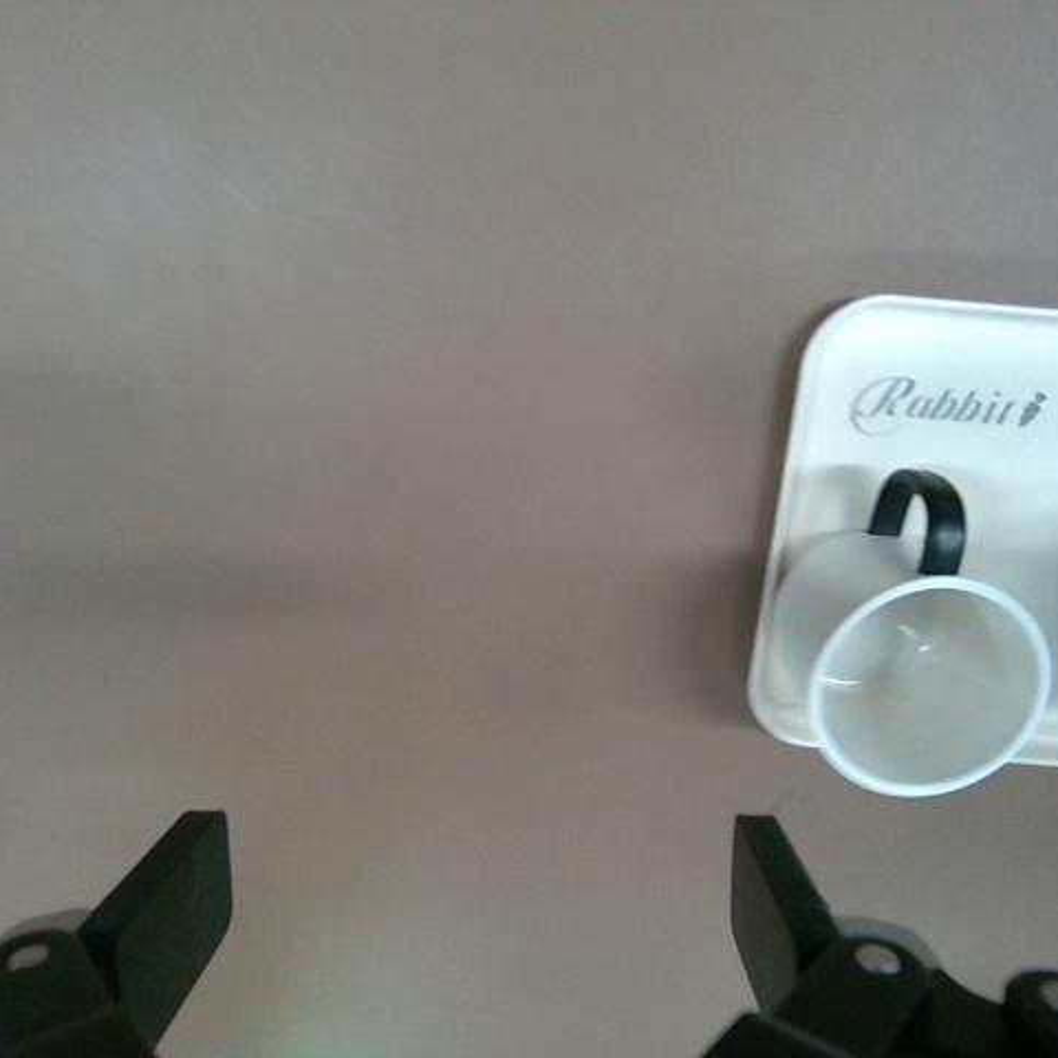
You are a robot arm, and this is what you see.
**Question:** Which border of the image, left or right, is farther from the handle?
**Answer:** left

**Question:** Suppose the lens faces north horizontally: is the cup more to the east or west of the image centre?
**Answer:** east

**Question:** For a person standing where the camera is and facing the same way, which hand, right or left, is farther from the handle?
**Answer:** left

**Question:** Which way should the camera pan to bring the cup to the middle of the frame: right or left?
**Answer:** right

